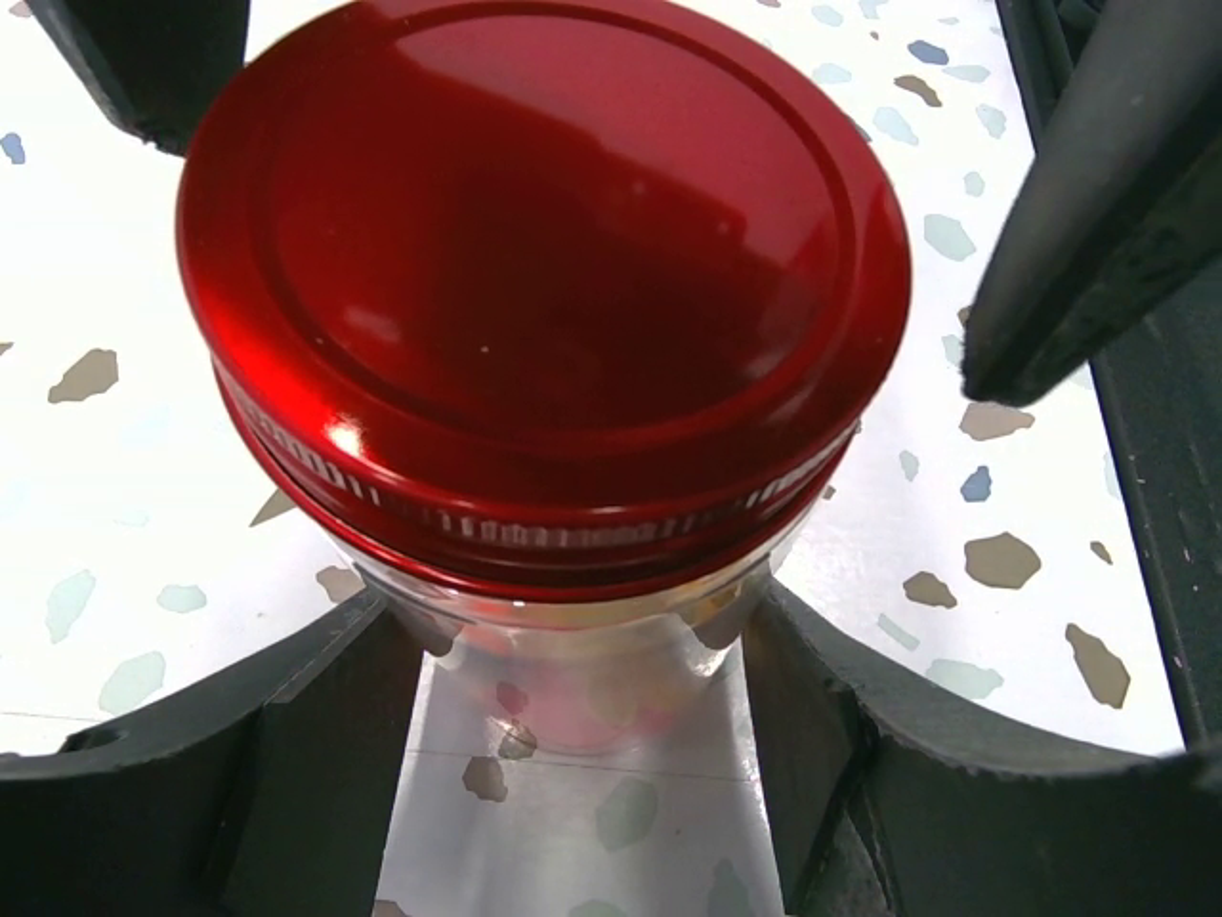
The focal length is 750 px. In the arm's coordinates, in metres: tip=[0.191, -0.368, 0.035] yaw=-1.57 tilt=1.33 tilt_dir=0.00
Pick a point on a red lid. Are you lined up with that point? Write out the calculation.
Red lid: at (545, 272)
Where the gripper would land if it went straight down: (582, 587)
Gap right in the picture ≈ 0.002 m
Gap up in the picture ≈ -0.006 m (measured parallel to the ground, though from here the point appears above the landing spot)
Picture right, in the arm's axes = (cos(yaw), sin(yaw)) = (cos(-1.57), sin(-1.57)) = (0.001, -1.000)
Picture up, in the arm's axes = (-sin(yaw), cos(yaw)) = (1.000, 0.001)
Move = gap right × picture right + gap up × picture up = 0.002 × (0.001, -1.000) + (-0.006) × (1.000, 0.001) = (-0.006, -0.002) m
New position = tip + move = (0.191, -0.368) + (-0.006, -0.002) = (0.185, -0.370) m
Distance to move = √((-0.006)² + (-0.002)²) = 0.006 m
Lined up (within 0.02 m)? 0.006 < 0.02, so yes
